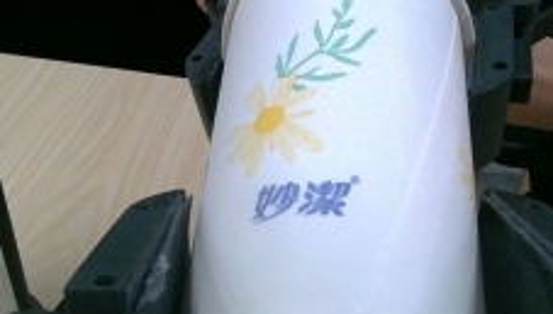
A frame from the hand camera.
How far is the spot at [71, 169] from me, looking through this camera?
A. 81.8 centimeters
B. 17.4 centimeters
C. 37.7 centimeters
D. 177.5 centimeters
C.
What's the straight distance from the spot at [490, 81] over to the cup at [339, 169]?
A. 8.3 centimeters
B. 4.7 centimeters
B.
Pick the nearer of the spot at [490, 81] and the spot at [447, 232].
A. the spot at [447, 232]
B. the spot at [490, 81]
A.
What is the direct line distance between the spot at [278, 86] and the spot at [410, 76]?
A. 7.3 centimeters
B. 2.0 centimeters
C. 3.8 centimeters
B.
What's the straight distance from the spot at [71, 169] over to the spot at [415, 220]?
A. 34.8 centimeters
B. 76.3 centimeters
A.
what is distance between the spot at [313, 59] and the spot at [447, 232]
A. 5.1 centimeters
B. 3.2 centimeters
B.
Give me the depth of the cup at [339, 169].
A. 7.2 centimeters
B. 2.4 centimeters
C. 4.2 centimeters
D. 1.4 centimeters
A.
